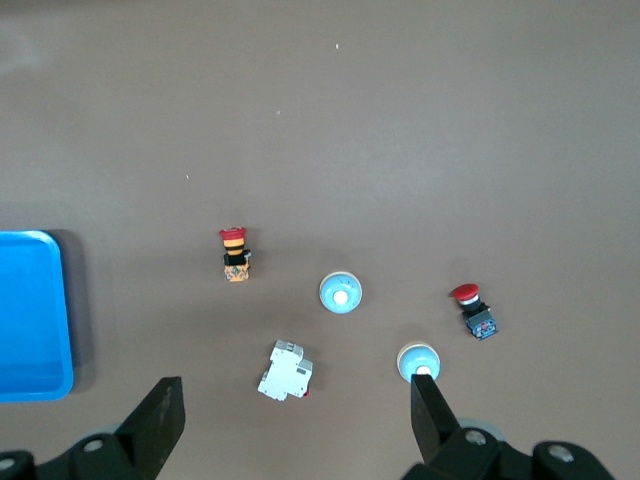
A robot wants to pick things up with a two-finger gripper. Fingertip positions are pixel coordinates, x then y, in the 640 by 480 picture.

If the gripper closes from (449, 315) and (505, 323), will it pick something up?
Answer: Yes

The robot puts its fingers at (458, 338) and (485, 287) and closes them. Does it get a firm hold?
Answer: Yes

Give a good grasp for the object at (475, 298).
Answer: [[455, 317], [491, 302]]

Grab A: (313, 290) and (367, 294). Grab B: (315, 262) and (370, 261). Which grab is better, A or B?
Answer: A

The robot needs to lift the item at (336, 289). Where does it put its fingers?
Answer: [[313, 294], [367, 289]]

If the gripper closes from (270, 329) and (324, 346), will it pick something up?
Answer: No

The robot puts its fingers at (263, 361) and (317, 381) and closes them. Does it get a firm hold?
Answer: Yes

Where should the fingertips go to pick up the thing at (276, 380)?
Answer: [[262, 362], [316, 376]]

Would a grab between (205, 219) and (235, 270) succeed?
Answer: No

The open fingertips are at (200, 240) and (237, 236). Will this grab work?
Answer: No

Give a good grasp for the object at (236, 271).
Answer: [[220, 255], [257, 251]]

